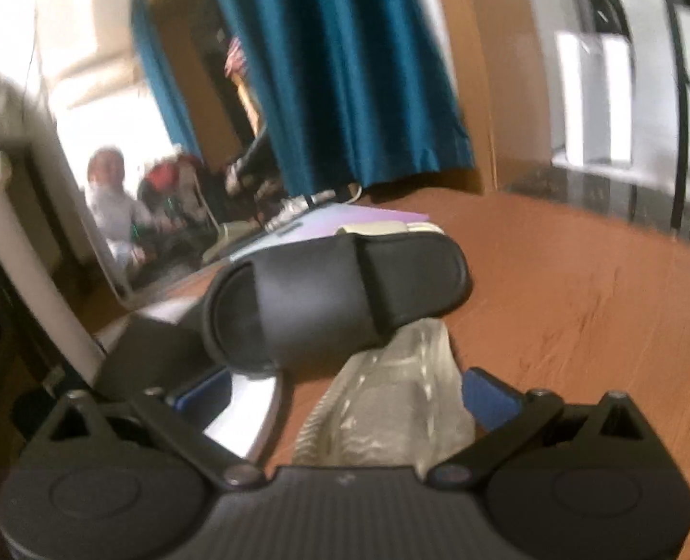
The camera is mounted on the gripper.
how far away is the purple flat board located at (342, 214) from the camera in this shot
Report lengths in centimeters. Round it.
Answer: 67
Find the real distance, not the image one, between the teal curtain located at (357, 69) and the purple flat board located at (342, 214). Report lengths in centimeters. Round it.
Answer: 29
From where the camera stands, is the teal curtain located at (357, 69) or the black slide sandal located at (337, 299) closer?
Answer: black slide sandal
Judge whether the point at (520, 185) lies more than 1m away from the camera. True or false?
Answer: False
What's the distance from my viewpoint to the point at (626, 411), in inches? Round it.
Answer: 3
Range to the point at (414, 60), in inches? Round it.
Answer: 22
